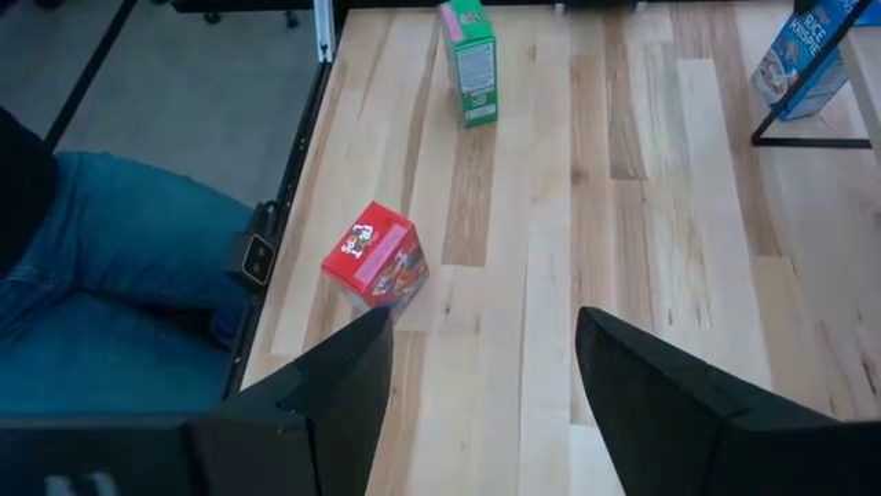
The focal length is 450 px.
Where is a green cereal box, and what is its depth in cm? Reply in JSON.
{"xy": [470, 35], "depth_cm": 44.8}
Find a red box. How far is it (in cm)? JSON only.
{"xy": [375, 262], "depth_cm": 35.3}
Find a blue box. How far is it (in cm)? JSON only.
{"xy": [808, 29], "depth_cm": 44.6}
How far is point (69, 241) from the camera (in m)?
0.575
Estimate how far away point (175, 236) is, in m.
0.622
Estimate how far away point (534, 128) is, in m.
0.538
